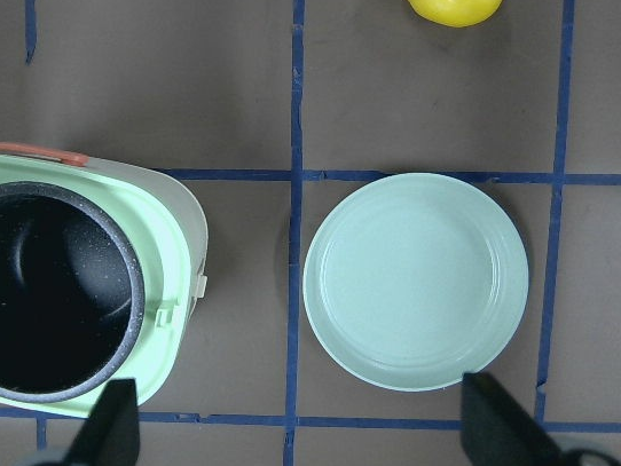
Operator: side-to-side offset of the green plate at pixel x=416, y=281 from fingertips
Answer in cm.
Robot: 13 to the right
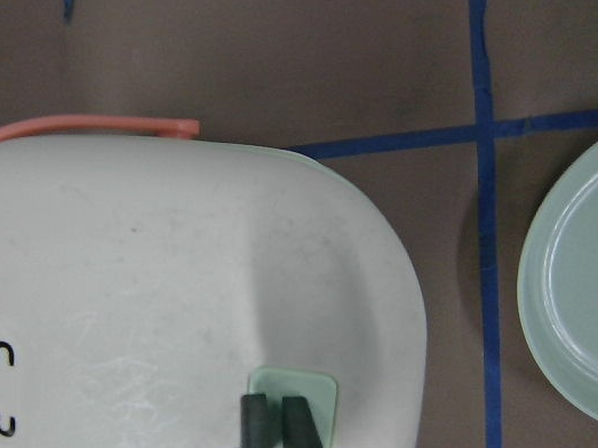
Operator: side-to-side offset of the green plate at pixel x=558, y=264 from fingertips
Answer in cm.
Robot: 18 to the right
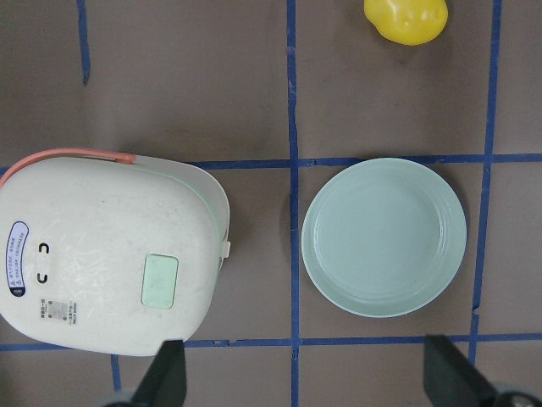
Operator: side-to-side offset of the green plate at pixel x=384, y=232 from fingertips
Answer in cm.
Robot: 13 to the right
